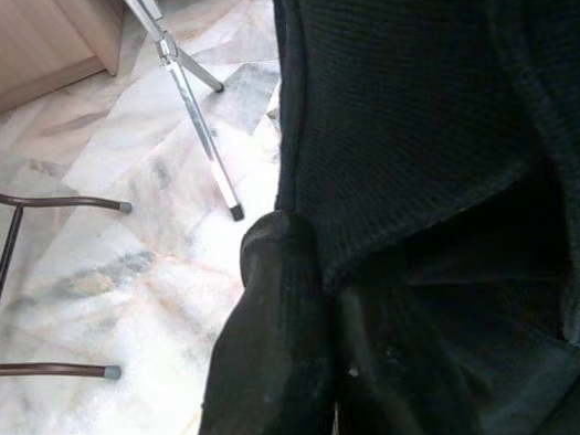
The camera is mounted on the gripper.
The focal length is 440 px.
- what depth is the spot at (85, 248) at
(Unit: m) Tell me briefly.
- The spot at (85, 248) has a depth from the camera of 1.019 m.
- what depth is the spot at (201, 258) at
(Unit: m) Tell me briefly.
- The spot at (201, 258) has a depth from the camera of 0.916 m.
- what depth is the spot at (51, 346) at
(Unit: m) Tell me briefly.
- The spot at (51, 346) has a depth from the camera of 0.909 m.
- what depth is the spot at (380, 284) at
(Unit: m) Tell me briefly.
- The spot at (380, 284) has a depth from the camera of 0.062 m.
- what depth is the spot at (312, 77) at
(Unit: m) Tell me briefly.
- The spot at (312, 77) has a depth from the camera of 0.078 m.
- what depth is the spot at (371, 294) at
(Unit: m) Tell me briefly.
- The spot at (371, 294) has a depth from the camera of 0.061 m.
